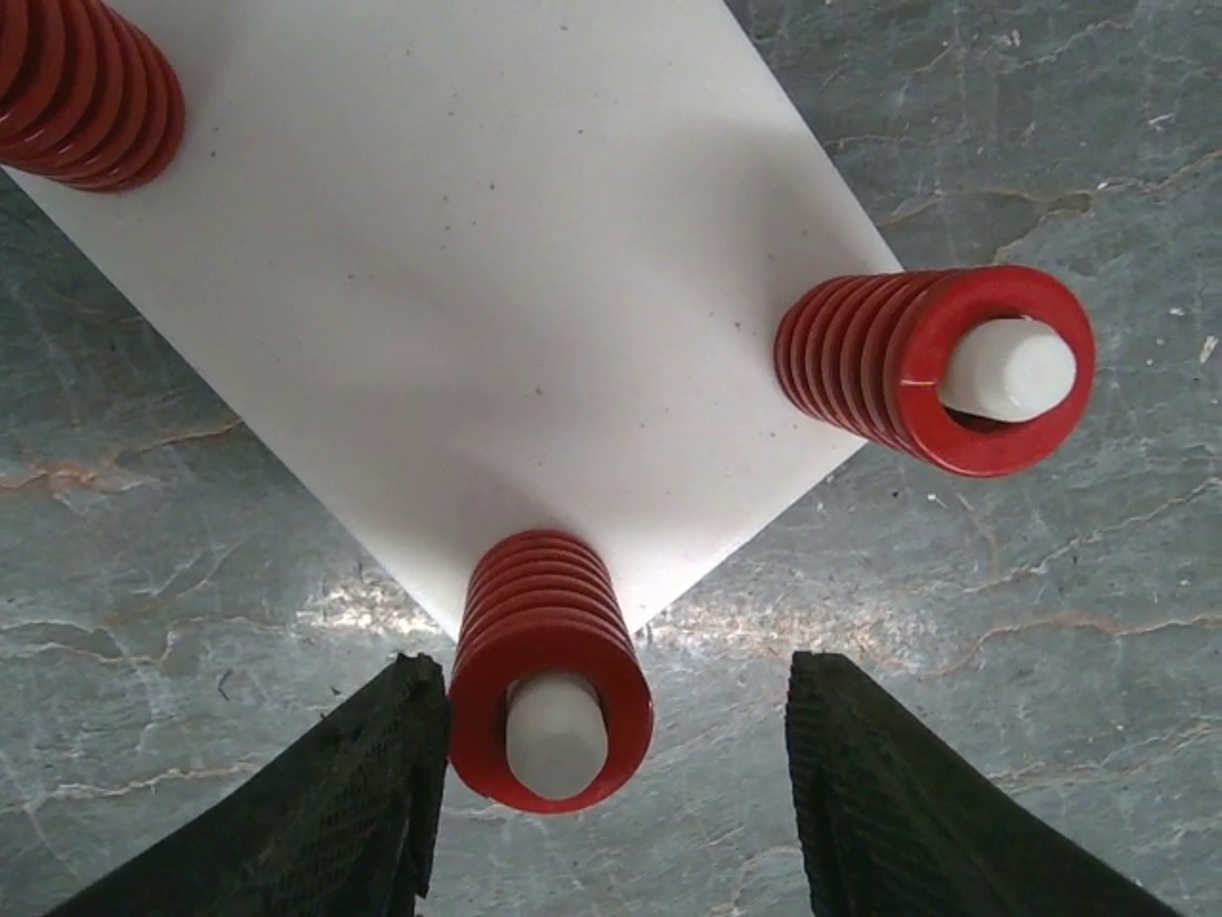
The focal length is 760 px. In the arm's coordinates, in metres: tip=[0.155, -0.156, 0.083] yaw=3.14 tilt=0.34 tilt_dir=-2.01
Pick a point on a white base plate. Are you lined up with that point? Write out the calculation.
White base plate: pixel (482, 249)
Spot straight below the gripper: (624, 699)
Error right in the picture ≈ -0.020 m
Error up in the picture ≈ 0.070 m
Picture right, in the arm's axes = (cos(yaw), sin(yaw)) = (cos(3.14), sin(3.14)) = (-1.000, 0.002)
Picture up, in the arm's axes = (-sin(yaw), cos(yaw)) = (-0.002, -1.000)
Move = error right * picture right + error up * picture up = -0.020 * (-1.000, 0.002) + 0.070 * (-0.002, -1.000) = (0.020, -0.070) m
Goal = tip + move = (0.155, -0.156) + (0.020, -0.070) = (0.175, -0.226) m
Distance to move = sqrt(0.020^2 + (-0.070)^2) = 0.073 m
Lined up (within 0.02 m)? 0.073 >= 0.02, so no
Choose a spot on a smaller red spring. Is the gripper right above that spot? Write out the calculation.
Smaller red spring: pixel (541, 616)
Spot straight below the gripper: (624, 699)
Error right in the picture ≈ -0.011 m
Error up in the picture ≈ 0.011 m
Picture right, in the arm's axes = (cos(yaw), sin(yaw)) = (cos(3.14), sin(3.14)) = (-1.000, 0.002)
Picture up, in the arm's axes = (-sin(yaw), cos(yaw)) = (-0.002, -1.000)
Move = error right * picture right + error up * picture up = -0.011 * (-1.000, 0.002) + 0.011 * (-0.002, -1.000) = (0.011, -0.011) m
Goal = tip + move = (0.155, -0.156) + (0.011, -0.011) = (0.166, -0.167) m
Distance to move = sqrt(0.011^2 + (-0.011)^2) = 0.016 m
Lined up (within 0.02 m)? 0.016 < 0.02, so yes
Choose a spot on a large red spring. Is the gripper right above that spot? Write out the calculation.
Large red spring: pixel (863, 352)
Spot straight below the gripper: (624, 699)
Error right in the picture ≈ 0.039 m
Error up in the picture ≈ 0.049 m
Picture right, in the arm's axes = (cos(yaw), sin(yaw)) = (cos(3.14), sin(3.14)) = (-1.000, 0.002)
Picture up, in the arm's axes = (-sin(yaw), cos(yaw)) = (-0.002, -1.000)
Move = error right * picture right + error up * picture up = 0.039 * (-1.000, 0.002) + 0.049 * (-0.002, -1.000) = (-0.039, -0.049) m
Goal = tip + move = (0.155, -0.156) + (-0.039, -0.049) = (0.116, -0.205) m
Distance to move = sqrt((-0.039)^2 + (-0.049)^2) = 0.063 m
Lined up (within 0.02 m)? 0.063 >= 0.02, so no
